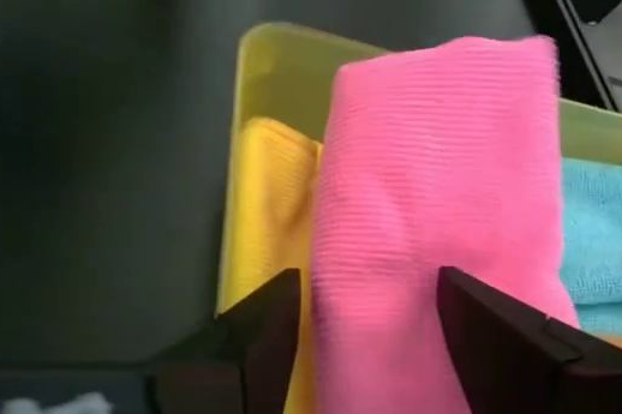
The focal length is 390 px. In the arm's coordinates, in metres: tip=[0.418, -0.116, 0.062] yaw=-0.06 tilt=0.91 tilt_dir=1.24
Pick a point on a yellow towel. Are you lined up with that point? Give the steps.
Yellow towel: pixel (267, 179)
Going straight down, the gripper lands at: (368, 283)
Offset right in the picture ≈ -0.029 m
Offset up in the picture ≈ 0.037 m
Picture right, in the arm's axes = (cos(yaw), sin(yaw)) = (cos(-0.06), sin(-0.06)) = (0.998, -0.060)
Picture up, in the arm's axes = (-sin(yaw), cos(yaw)) = (0.060, 0.998)
Move = offset right × picture right + offset up × picture up = -0.029 × (0.998, -0.060) + 0.037 × (0.060, 0.998) = (-0.027, 0.039) m
New position = tip + move = (0.418, -0.116) + (-0.027, 0.039) = (0.391, -0.077) m
Length of the move = √((-0.027)² + 0.039²) = 0.047 m
Lined up (within 0.02 m)? 0.047 ≥ 0.02, so no
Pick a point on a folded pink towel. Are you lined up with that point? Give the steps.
Folded pink towel: pixel (425, 203)
Going straight down, the gripper lands at: (368, 283)
Offset right in the picture ≈ 0.013 m
Offset up in the picture ≈ 0.021 m
Picture right, in the arm's axes = (cos(yaw), sin(yaw)) = (cos(-0.06), sin(-0.06)) = (0.998, -0.060)
Picture up, in the arm's axes = (-sin(yaw), cos(yaw)) = (0.060, 0.998)
Move = offset right × picture right + offset up × picture up = 0.013 × (0.998, -0.060) + 0.021 × (0.060, 0.998) = (0.014, 0.020) m
New position = tip + move = (0.418, -0.116) + (0.014, 0.020) = (0.432, -0.096) m
Length of the move = √(0.014² + 0.020²) = 0.024 m
Lined up (within 0.02 m)? 0.024 ≥ 0.02, so no
